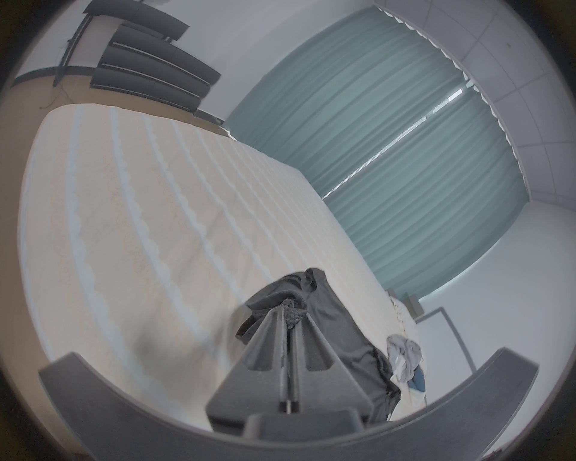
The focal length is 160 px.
At what distance from the camera does the spot at (x=202, y=265) appear? Answer: Somewhere near 0.19 metres.
Between the spot at (x=394, y=212) and the spot at (x=410, y=277), what's the distance? Answer: I get 0.78 metres.
Judge whether the spot at (x=342, y=121) lies more than 0.6 metres away from the camera. Answer: Yes
I need to know which is nearer the camera, the spot at (x=307, y=220) or the spot at (x=394, y=212). Answer: the spot at (x=307, y=220)
How far is the spot at (x=307, y=220) from the spot at (x=202, y=265)? Answer: The distance is about 0.50 metres.
Which of the spot at (x=187, y=106) and the spot at (x=165, y=347) is at the front, depth-wise? Answer: The spot at (x=165, y=347) is the nearer one.
